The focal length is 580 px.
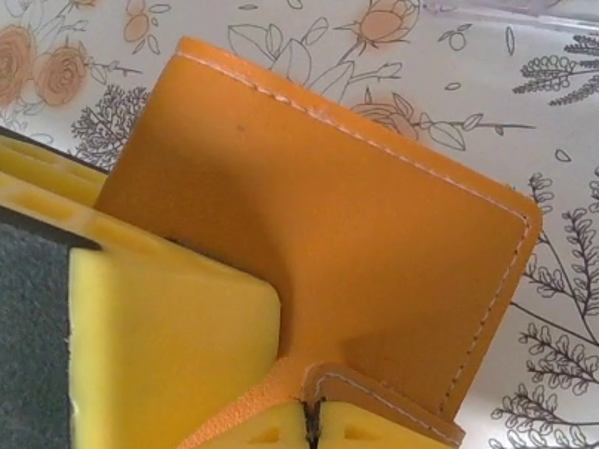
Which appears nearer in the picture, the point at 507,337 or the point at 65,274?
the point at 65,274

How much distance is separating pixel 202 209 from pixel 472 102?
9.2cm

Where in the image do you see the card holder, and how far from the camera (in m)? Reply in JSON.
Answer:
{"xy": [331, 228], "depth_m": 0.102}

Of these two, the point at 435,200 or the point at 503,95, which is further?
the point at 503,95

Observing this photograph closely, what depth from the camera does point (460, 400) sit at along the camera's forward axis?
3.97 inches

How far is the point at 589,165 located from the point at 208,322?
108 mm

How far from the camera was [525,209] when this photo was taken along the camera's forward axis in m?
0.101

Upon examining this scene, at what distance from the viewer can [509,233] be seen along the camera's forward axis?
0.331 feet

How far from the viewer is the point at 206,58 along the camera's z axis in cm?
10.4

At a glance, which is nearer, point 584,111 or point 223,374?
point 223,374

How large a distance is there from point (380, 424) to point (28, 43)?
247 millimetres

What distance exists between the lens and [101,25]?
9.33 inches

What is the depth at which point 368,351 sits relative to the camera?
0.332 feet

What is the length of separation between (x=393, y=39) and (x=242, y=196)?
0.095 meters

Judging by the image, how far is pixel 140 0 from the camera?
0.229 metres

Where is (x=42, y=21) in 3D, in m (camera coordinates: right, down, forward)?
(-0.115, -0.091, 0.256)

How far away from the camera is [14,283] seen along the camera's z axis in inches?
2.62

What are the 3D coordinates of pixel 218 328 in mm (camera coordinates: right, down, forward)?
(-12, 16, 88)
